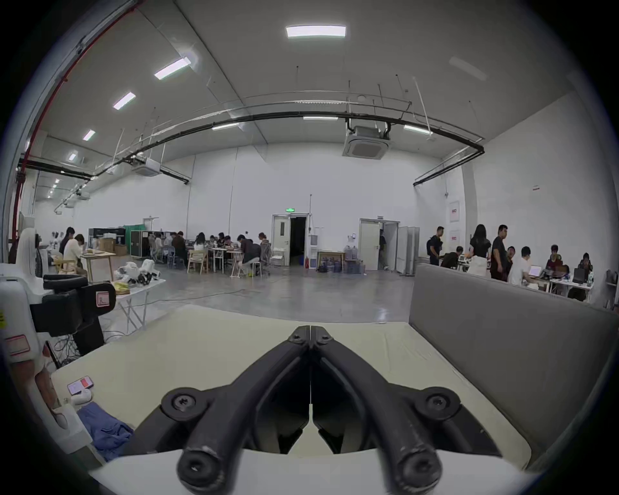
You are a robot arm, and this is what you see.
* **the point at [288, 246] camera range:** 7.19 m
* **the point at [172, 286] vs the point at [281, 128] farther:** The point at [281, 128]
* **the point at [354, 198] depth from viewpoint:** 6.88 m
* **front-most of the point at [359, 172], the point at [359, 298]:** The point at [359, 298]
* **viewer distance to the point at [379, 296]:** 3.71 m
* **true distance the point at [172, 286] to the point at [281, 128]:** 6.25 m
* **estimated 3D distance, the point at [379, 296] to the point at [288, 246]:** 4.35 m
* **the point at [354, 198] to the point at [359, 172] dist:** 1.14 m
